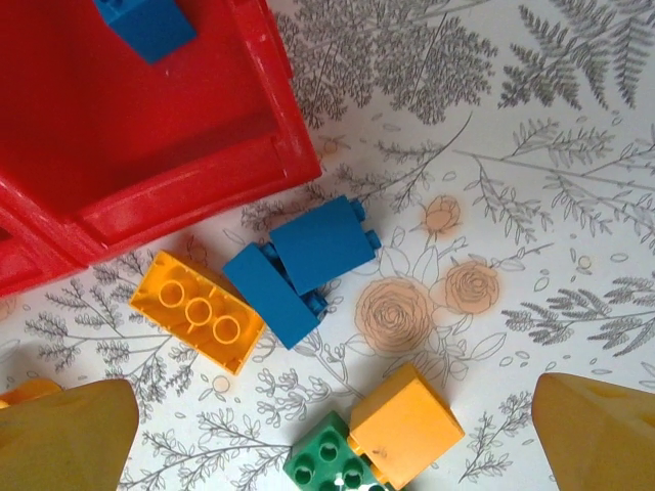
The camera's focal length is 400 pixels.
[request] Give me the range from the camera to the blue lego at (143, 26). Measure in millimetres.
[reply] about 191 millimetres
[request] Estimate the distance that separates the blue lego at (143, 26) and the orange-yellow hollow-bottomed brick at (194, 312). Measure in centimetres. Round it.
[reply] about 14 centimetres
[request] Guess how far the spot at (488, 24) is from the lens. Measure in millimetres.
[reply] about 206 millimetres
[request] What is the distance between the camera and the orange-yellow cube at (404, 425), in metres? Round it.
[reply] about 0.17 metres
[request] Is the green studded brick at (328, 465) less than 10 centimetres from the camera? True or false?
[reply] false
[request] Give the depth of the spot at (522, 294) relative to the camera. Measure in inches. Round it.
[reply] about 8 inches
